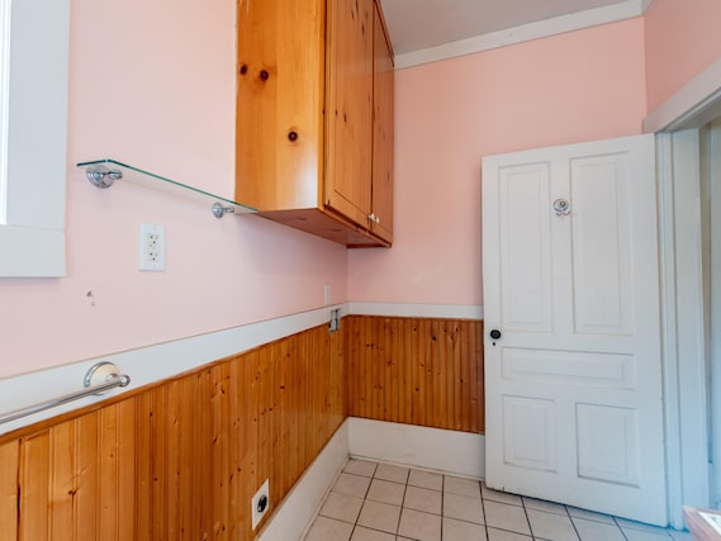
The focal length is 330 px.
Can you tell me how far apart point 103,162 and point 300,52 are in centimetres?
71

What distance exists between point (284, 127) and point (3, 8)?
639mm

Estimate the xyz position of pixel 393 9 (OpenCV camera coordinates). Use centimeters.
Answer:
(18, -147, 187)

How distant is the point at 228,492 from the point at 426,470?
1.45m

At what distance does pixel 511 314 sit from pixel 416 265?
638 mm

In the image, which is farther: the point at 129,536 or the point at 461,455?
the point at 461,455

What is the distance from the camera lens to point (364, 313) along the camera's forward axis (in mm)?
2285

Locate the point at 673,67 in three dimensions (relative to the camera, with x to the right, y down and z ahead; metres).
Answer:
(1.47, -0.95, 1.63)

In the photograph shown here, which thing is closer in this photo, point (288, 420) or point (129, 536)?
point (129, 536)

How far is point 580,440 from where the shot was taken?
181 centimetres

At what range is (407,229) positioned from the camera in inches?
87.9

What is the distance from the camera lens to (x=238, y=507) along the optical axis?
3.66 ft

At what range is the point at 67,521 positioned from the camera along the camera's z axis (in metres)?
0.62

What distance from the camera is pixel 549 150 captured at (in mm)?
1855

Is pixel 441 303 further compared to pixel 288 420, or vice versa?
pixel 441 303

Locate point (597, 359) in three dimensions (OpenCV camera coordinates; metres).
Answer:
(1.23, 0.46, 1.79)

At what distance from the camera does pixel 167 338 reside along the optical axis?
0.85m

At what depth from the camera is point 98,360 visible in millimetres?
676

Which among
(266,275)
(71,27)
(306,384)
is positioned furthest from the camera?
(306,384)

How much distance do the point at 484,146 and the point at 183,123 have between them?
178 cm

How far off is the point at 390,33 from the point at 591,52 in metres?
1.15

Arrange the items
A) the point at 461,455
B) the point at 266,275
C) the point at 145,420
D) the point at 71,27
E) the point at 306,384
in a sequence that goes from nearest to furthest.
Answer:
1. the point at 71,27
2. the point at 145,420
3. the point at 266,275
4. the point at 306,384
5. the point at 461,455

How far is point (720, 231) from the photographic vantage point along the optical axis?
1.70m
